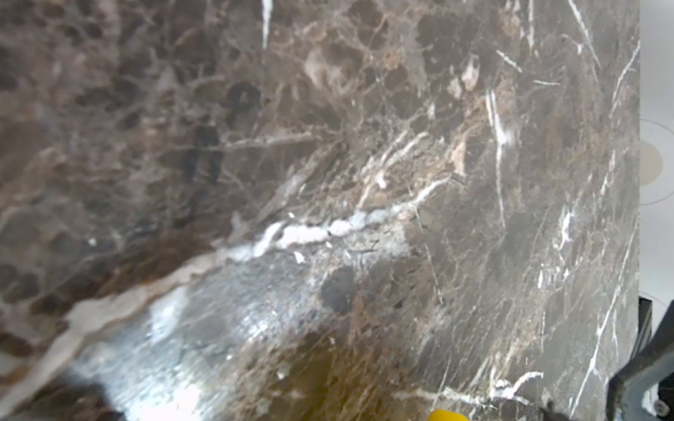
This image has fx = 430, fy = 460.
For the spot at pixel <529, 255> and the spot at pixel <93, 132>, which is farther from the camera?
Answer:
The spot at pixel <529, 255>.
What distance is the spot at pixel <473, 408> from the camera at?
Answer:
9 inches.
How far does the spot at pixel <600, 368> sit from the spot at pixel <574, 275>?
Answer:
6 inches.
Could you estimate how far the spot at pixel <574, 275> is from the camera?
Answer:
13 inches.
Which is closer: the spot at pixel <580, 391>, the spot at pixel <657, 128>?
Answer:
The spot at pixel <580, 391>.
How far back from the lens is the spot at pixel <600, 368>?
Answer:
16 inches.
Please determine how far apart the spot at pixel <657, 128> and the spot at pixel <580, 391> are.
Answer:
12 inches.
